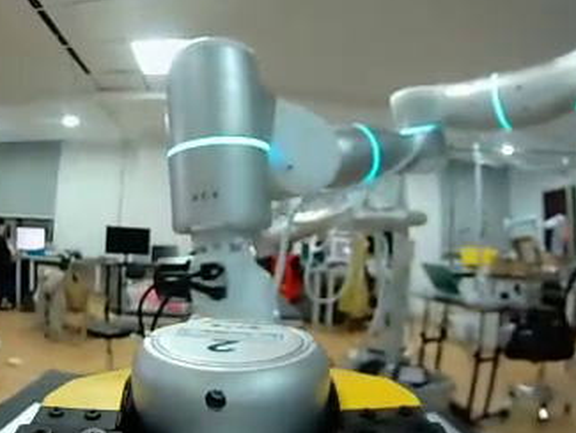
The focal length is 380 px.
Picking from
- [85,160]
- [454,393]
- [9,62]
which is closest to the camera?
[454,393]

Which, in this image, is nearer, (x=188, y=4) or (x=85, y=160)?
(x=188, y=4)

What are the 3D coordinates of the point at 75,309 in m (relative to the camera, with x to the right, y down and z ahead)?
(-1.960, 0.890, 3.029)

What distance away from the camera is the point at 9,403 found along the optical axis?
38.7cm

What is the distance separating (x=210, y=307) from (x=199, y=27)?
278.3 cm

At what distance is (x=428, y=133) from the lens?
0.628 metres

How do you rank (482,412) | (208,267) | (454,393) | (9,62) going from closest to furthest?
(208,267) < (482,412) < (454,393) < (9,62)

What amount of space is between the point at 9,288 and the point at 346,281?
4258mm

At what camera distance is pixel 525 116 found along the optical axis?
19.69 inches

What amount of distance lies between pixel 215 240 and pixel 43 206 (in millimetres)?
4992

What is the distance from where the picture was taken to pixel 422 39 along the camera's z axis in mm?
2693

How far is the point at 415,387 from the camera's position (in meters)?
1.725

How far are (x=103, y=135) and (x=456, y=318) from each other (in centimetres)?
483.1

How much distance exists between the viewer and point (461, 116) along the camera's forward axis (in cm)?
58.5

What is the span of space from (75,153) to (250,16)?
325.8 cm

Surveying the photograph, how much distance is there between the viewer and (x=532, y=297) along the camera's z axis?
389.8 centimetres

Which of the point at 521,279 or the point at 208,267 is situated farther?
the point at 521,279

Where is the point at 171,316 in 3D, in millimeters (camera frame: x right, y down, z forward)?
(-447, 393, 1375)

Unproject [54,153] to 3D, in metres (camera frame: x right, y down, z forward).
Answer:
(-3.126, -0.857, 4.308)

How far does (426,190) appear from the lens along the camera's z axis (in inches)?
203.19

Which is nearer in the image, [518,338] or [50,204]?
[518,338]

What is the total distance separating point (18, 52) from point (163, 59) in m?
1.351

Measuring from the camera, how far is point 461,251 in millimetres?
4761
